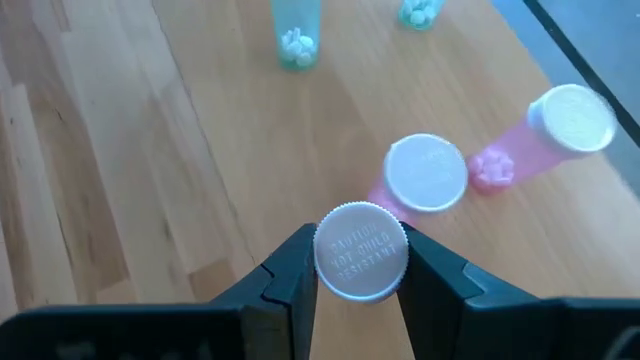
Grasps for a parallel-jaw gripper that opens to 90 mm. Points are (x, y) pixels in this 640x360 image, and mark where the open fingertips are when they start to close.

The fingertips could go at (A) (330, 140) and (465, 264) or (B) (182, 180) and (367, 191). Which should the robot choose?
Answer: A

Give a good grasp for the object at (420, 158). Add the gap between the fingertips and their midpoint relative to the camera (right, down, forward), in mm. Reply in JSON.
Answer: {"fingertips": [[355, 153], [442, 244]], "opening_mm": 49, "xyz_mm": [28, 7, 129]}

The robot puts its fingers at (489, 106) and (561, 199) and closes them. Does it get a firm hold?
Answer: Yes

